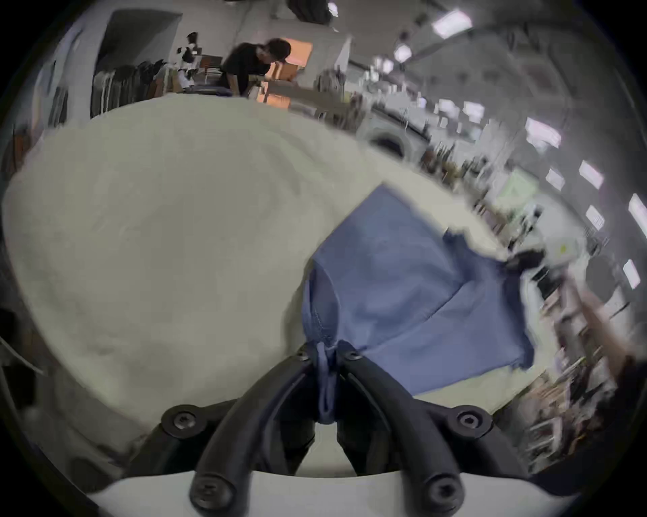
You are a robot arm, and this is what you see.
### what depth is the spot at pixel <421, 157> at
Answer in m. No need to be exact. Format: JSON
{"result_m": 1.4}

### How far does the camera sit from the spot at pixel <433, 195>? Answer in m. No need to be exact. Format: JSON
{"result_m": 0.7}

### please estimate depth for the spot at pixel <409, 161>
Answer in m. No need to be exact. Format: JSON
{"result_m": 1.4}

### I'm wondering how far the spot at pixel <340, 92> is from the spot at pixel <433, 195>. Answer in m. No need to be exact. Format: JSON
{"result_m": 1.3}

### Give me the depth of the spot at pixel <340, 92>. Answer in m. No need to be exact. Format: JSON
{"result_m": 1.2}

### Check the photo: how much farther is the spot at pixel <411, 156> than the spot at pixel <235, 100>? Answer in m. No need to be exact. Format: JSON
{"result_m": 0.8}

